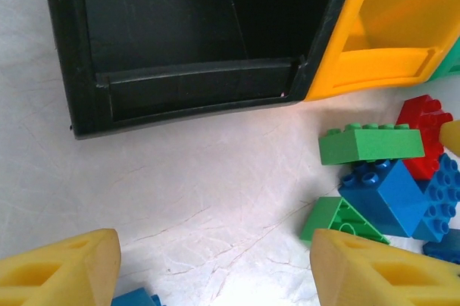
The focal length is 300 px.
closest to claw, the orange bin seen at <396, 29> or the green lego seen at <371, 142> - the green lego
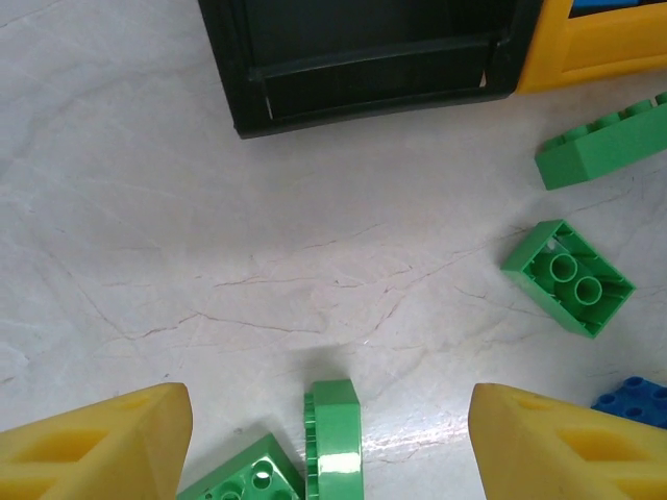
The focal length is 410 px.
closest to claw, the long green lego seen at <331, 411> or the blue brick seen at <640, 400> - the long green lego
